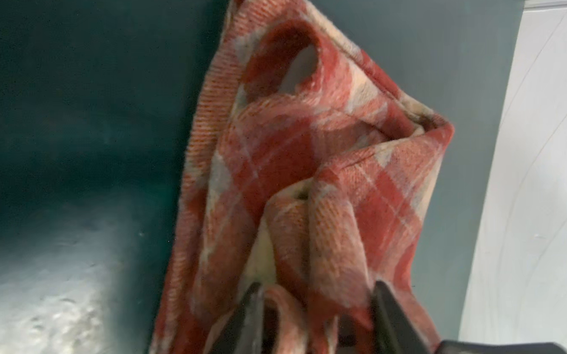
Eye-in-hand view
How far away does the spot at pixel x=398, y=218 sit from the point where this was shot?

16.4 cm

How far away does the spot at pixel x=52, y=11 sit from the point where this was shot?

8.7 cm

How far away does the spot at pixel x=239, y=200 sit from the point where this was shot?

12.2 cm

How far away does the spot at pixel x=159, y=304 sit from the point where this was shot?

13.5 cm

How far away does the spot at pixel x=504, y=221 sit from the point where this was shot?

53.7 cm

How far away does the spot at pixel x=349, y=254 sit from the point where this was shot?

9.1 cm

